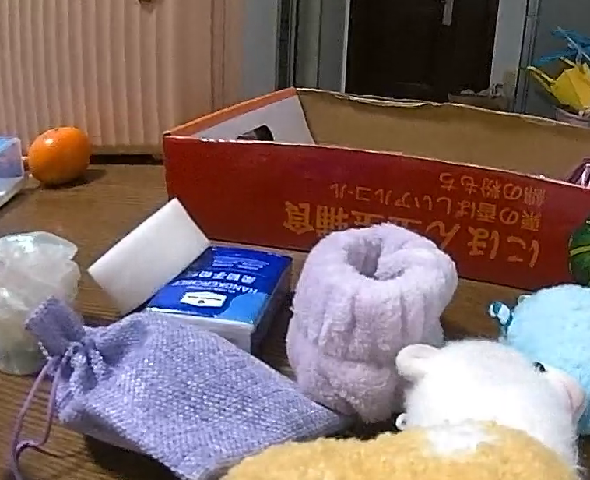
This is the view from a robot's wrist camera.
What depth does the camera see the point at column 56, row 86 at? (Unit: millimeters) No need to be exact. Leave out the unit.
576
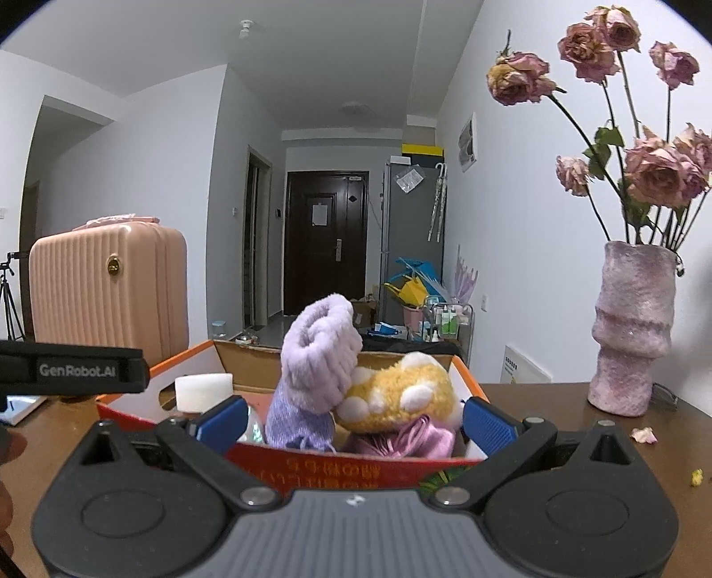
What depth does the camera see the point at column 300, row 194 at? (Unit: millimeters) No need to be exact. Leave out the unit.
4460
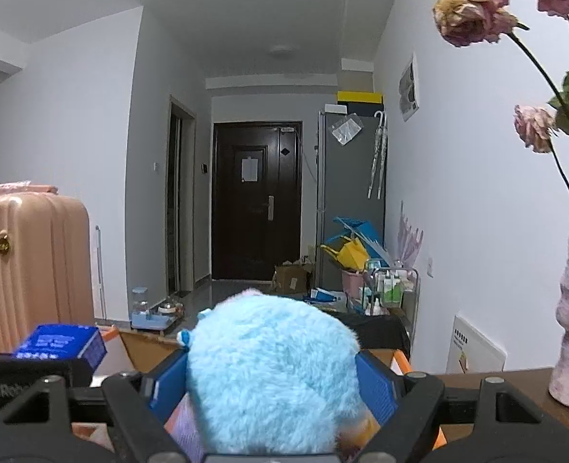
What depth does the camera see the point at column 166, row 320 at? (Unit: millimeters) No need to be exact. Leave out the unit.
2658
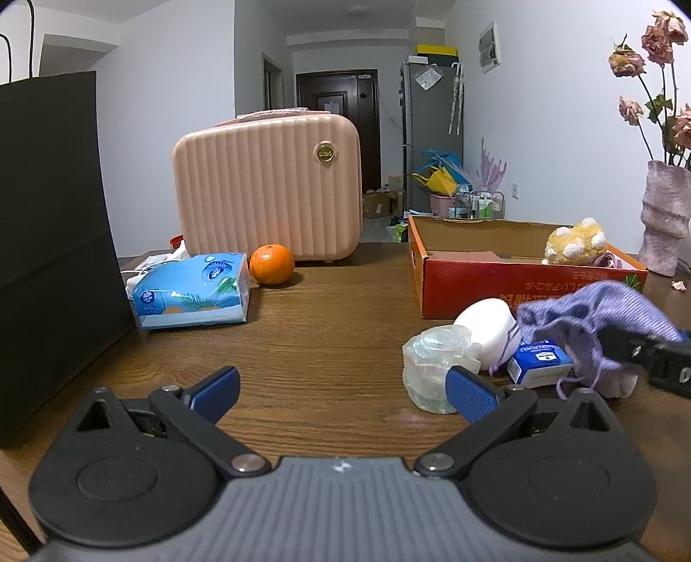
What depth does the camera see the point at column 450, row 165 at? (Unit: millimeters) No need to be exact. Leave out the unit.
2222
